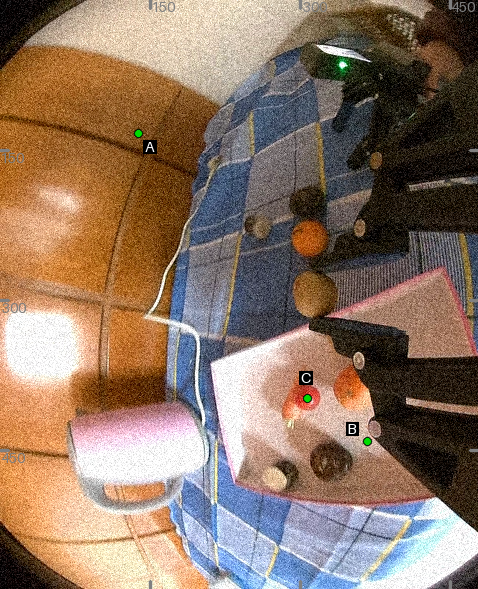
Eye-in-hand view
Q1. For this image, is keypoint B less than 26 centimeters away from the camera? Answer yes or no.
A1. yes

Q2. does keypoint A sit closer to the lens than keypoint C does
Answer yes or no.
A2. no

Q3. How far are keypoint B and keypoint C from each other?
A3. roughly 7.8 centimeters

